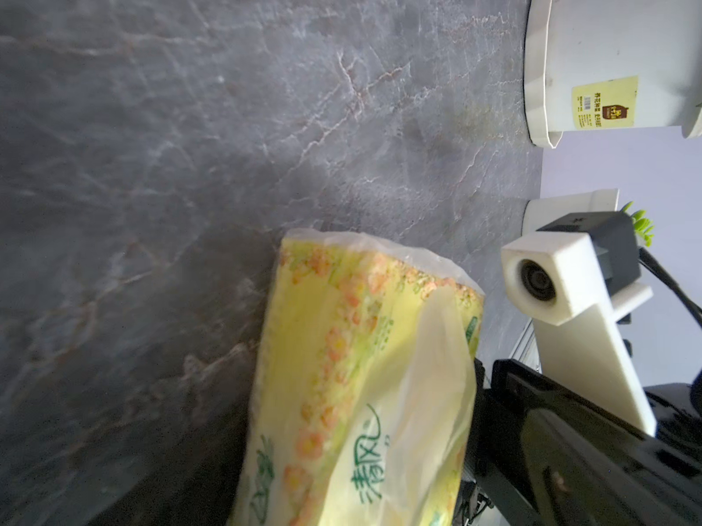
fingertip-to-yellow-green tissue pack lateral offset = Left 0.8 centimeters.
